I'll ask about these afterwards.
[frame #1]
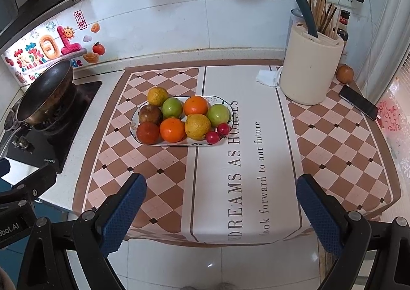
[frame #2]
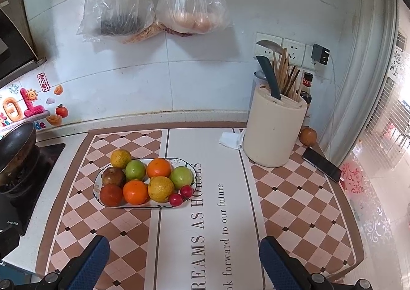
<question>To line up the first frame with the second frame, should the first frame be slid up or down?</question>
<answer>Down.</answer>
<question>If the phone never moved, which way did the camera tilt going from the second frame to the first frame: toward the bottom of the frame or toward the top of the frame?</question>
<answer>Toward the bottom of the frame.</answer>
